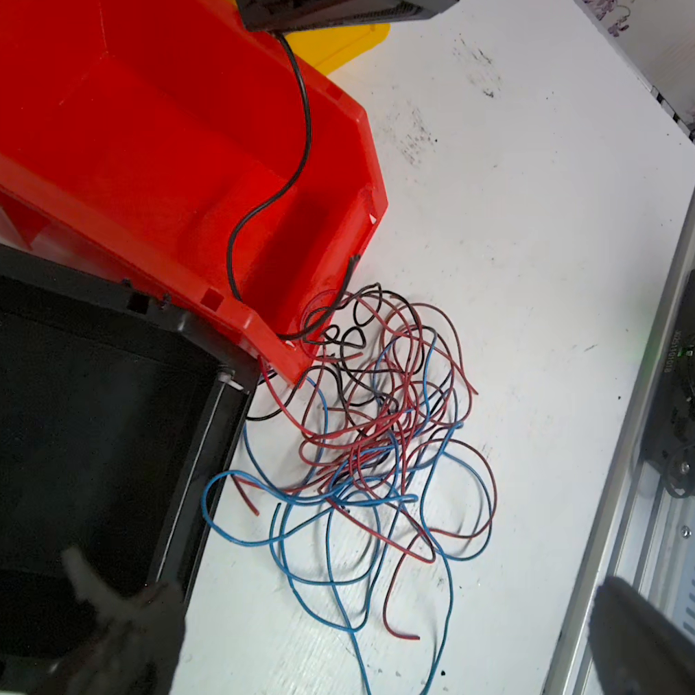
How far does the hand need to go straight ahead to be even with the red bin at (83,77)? 21.0 centimeters.
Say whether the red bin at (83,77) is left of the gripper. Yes.
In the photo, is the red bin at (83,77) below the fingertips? No.
